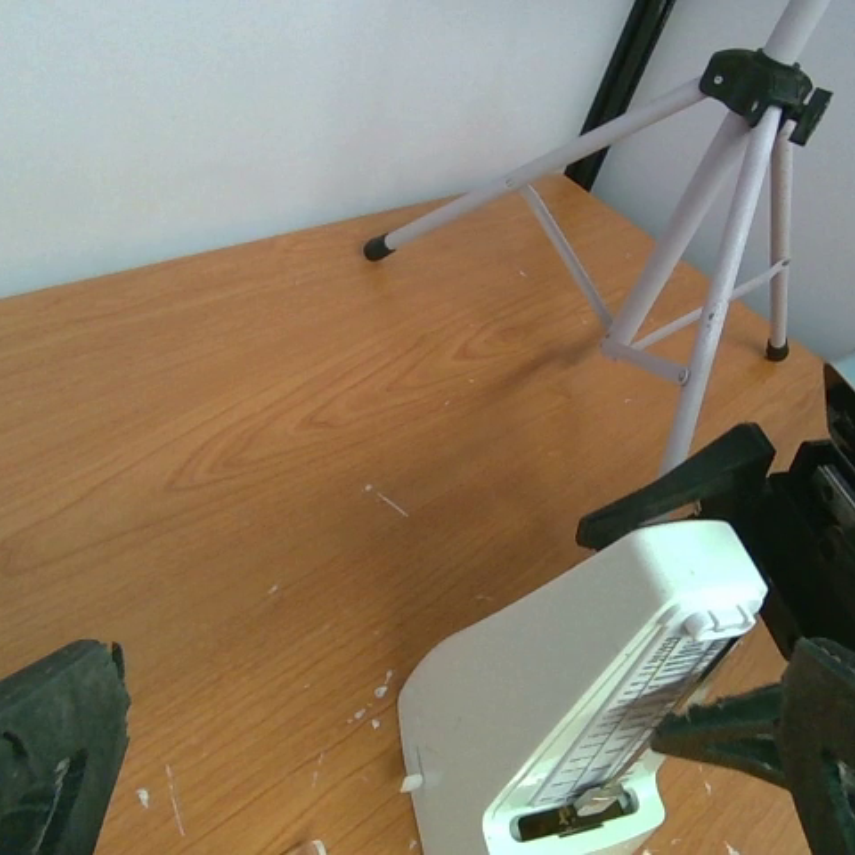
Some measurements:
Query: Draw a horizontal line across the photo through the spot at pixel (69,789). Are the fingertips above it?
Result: yes
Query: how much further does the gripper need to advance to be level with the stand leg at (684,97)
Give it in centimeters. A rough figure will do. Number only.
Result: 39
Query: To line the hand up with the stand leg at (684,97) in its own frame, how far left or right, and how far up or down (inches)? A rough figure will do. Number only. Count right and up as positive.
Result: [+6, +3]
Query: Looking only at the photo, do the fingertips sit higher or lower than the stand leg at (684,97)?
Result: lower
